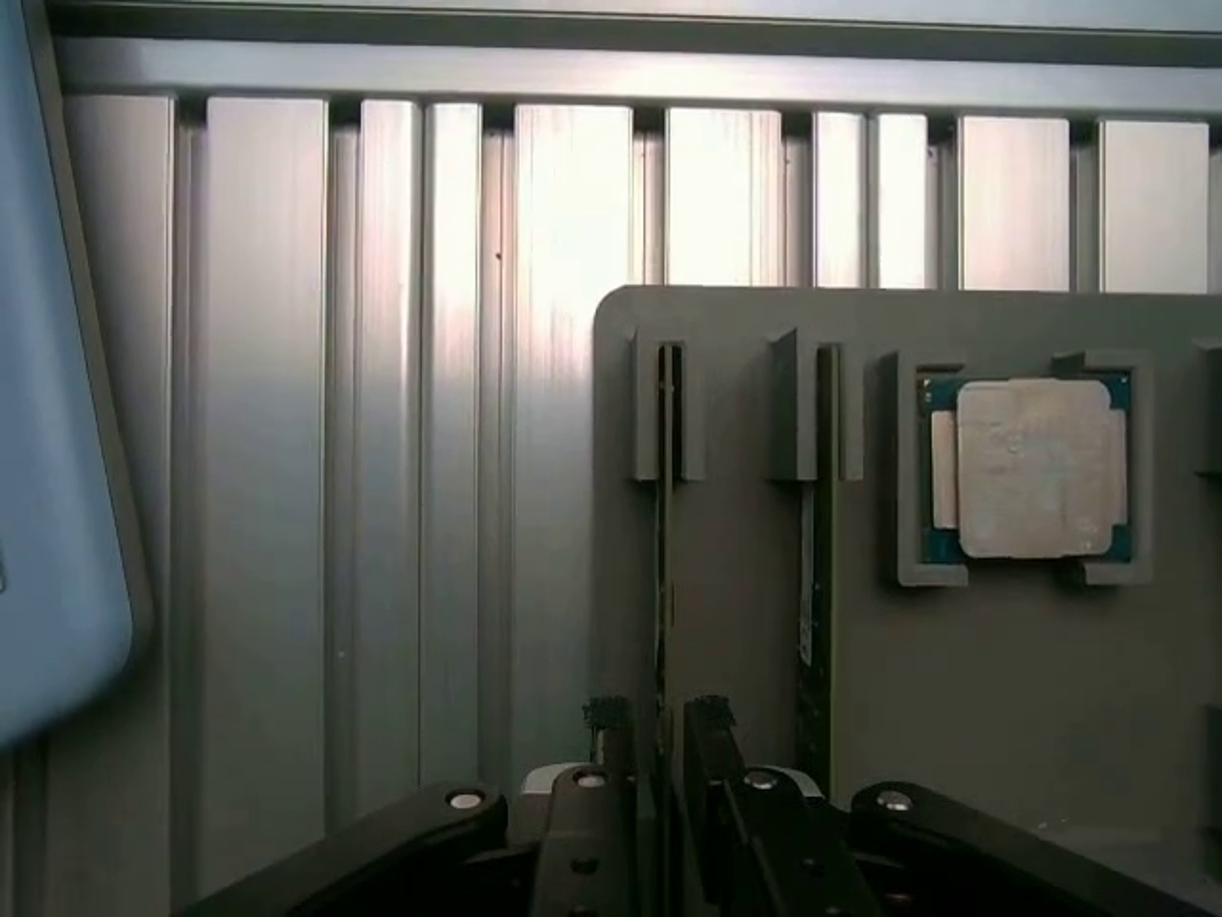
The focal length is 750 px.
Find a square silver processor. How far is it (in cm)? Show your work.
Pixel: (1041, 440)
Edge pixels: (1040, 381), (1040, 556)
Size in pixels = 556 − 381 = 175 px
Physical size ≈ 4.2 cm
Distance = focal length × physical size ÷ size in pixels = 750 × 4.2 ÷ 175 = 18.0 cm
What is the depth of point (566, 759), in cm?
19.3
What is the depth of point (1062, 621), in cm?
19.3
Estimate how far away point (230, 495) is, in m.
0.19
